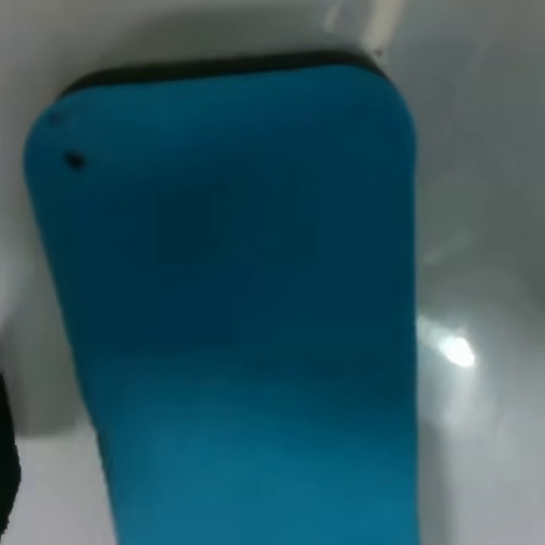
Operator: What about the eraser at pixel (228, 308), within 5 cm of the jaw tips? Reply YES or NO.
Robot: YES
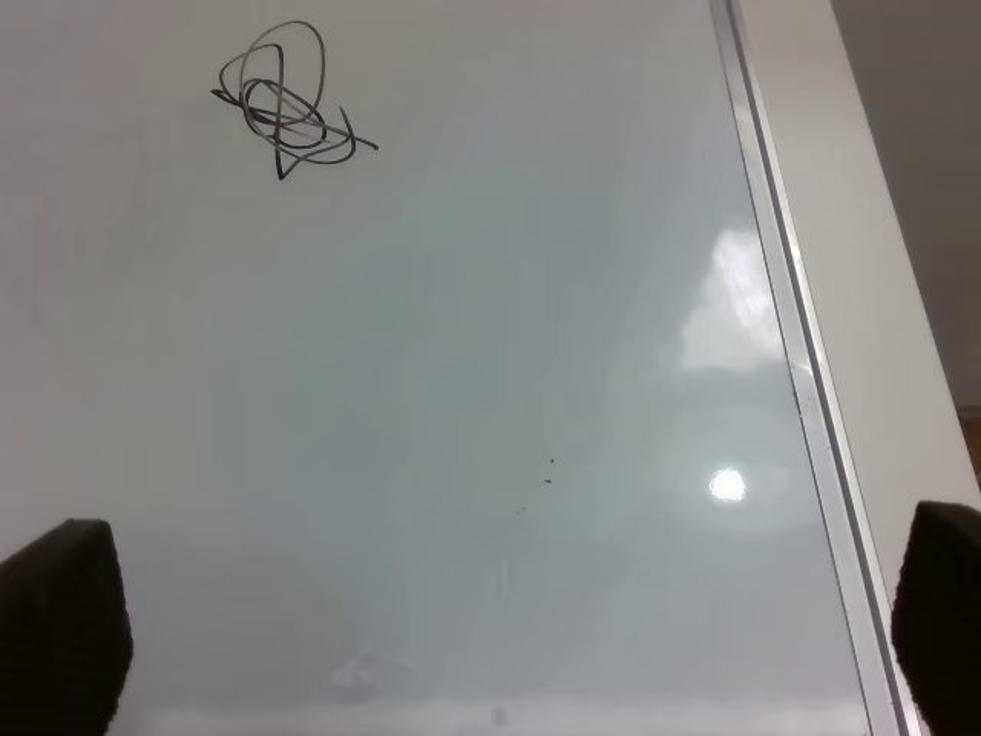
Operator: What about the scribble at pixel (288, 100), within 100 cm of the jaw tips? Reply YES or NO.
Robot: YES
